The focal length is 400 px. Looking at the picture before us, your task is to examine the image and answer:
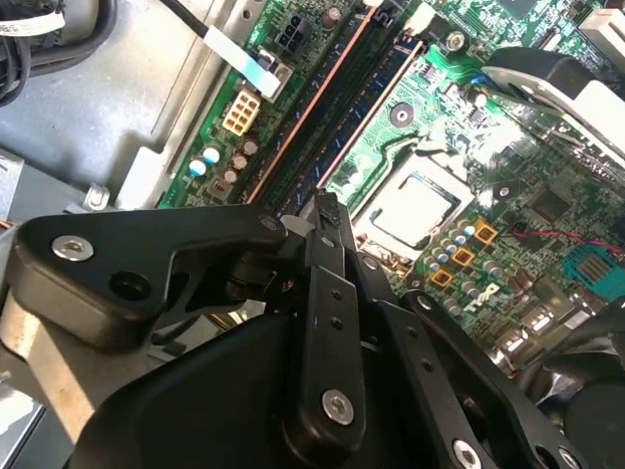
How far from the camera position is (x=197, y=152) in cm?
19.9

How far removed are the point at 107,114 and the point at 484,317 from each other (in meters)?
0.261

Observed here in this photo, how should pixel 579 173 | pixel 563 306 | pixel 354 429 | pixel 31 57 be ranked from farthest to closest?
pixel 563 306 > pixel 579 173 > pixel 31 57 > pixel 354 429

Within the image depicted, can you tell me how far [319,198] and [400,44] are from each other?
0.245 feet

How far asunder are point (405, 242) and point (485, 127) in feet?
0.243

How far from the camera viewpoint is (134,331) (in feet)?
0.216

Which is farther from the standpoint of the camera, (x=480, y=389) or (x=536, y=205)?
(x=536, y=205)

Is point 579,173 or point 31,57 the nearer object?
point 31,57

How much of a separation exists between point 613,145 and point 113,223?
0.155 m

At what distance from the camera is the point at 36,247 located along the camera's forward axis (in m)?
0.065

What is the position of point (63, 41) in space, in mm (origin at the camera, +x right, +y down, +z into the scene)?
(-116, -90, 182)

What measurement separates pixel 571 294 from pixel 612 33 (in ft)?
0.467

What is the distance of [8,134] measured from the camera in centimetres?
20.8

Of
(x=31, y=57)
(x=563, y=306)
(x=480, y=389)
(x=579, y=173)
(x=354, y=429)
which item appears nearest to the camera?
(x=354, y=429)

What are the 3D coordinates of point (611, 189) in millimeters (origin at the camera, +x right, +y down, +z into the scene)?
(166, -25, 219)

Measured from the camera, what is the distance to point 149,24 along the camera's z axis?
186mm

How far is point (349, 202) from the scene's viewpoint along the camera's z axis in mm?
219

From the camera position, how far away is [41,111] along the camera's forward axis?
0.667 feet

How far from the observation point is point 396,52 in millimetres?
163

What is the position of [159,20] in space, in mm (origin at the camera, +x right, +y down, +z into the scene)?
(-73, -101, 185)

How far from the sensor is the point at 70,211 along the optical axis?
0.202 meters

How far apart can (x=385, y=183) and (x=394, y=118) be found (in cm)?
3.4

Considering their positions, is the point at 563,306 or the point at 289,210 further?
the point at 563,306
